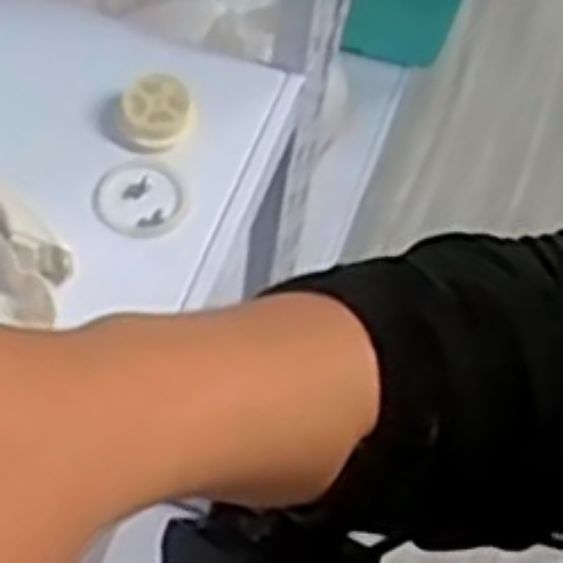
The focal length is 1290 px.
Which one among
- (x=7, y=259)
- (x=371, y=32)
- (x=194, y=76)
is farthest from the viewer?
(x=371, y=32)

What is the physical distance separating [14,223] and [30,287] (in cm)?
3.7

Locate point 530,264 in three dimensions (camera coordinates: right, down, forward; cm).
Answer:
(7.8, -0.6, 40.8)

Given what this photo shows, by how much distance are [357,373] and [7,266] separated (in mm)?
385

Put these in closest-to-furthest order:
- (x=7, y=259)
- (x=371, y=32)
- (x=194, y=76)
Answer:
(x=7, y=259) → (x=194, y=76) → (x=371, y=32)

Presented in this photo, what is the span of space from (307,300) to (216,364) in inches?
1.94

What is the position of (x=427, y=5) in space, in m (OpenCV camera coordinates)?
(0.209, -0.392, 1.811)

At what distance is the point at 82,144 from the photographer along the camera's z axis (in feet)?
2.822

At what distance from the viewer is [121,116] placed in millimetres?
778

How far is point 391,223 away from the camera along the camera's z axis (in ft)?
5.920

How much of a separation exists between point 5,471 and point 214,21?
1454mm

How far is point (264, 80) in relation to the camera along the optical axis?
0.832m

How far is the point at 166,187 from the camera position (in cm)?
76.6

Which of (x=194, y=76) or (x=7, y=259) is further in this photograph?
(x=194, y=76)

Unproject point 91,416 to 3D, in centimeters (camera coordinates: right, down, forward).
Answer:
(-4.4, 3.1, 30.5)

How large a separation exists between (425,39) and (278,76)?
1.109 m

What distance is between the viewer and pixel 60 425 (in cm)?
29.6

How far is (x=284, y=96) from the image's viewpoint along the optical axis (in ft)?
2.749

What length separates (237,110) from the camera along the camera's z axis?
835 millimetres

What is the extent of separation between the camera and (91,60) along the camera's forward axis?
0.840 metres

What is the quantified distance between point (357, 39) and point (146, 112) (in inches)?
46.91
